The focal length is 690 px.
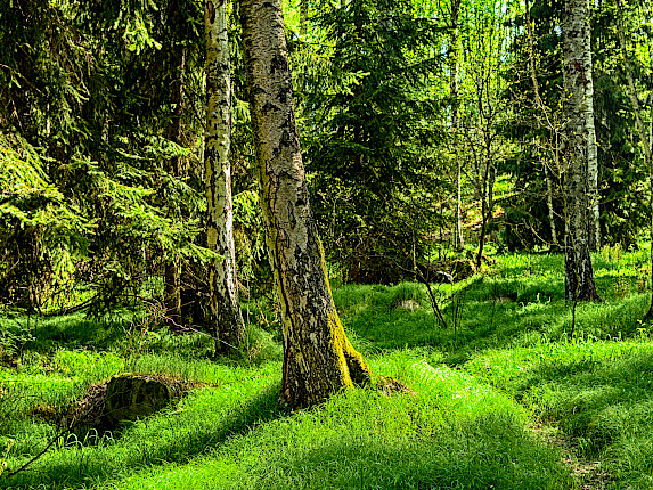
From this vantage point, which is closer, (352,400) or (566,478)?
(566,478)

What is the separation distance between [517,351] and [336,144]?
7373mm

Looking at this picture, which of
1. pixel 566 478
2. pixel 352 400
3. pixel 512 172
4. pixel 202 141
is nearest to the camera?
pixel 566 478

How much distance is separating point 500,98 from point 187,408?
36.7 feet

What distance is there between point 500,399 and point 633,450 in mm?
1770

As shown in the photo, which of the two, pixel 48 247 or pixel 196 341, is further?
pixel 196 341

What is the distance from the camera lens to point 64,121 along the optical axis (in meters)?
10.2

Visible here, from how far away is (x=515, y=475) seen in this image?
517 cm

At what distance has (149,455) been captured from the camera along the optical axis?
21.5 ft

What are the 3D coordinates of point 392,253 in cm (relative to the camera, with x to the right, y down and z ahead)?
(156, 21, 1615)

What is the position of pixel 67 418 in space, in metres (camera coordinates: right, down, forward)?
(-2.95, 1.99, 7.92)

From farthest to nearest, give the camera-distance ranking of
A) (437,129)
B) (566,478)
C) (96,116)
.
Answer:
(437,129)
(96,116)
(566,478)

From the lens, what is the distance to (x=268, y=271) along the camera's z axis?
13536 mm

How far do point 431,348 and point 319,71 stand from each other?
21.0 ft

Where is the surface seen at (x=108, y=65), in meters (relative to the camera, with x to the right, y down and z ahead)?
(-3.61, -2.98, 11.75)

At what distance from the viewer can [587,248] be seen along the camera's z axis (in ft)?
39.5

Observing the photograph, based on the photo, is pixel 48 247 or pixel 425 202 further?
pixel 425 202

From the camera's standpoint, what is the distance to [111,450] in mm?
6711

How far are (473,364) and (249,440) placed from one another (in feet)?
13.4

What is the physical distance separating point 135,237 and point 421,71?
8981 mm

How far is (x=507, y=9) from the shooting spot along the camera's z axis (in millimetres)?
30994

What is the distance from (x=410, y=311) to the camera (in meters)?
13.7

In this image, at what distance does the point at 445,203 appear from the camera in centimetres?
1843
